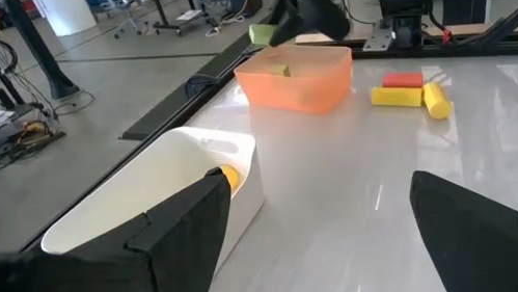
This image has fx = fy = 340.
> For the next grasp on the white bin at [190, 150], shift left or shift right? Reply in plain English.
Left, as far as I can tell.
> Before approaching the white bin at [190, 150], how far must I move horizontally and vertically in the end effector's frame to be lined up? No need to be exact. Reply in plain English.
Shift 15 cm to the left and 13 cm down.
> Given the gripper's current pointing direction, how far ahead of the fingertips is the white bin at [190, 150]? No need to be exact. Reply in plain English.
Approx. 31 cm.
